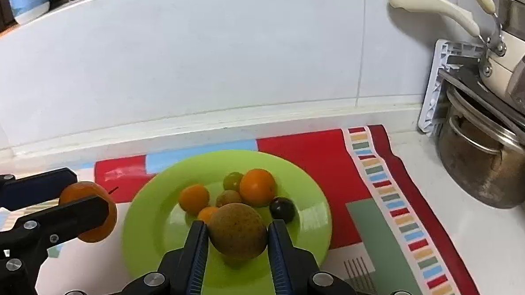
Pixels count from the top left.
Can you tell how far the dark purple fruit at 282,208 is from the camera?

267mm

